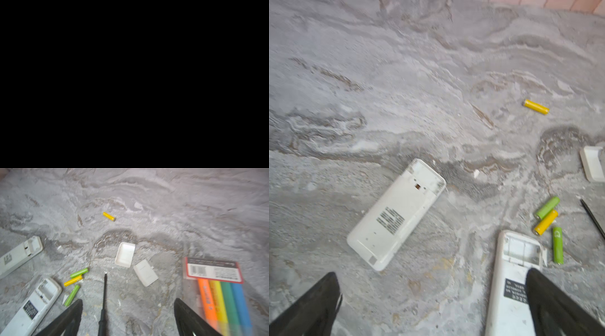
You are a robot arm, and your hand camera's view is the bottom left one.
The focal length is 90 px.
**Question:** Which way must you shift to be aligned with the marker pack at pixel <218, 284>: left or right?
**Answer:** right

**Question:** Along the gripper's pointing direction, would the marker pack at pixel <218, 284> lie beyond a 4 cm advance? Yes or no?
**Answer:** yes

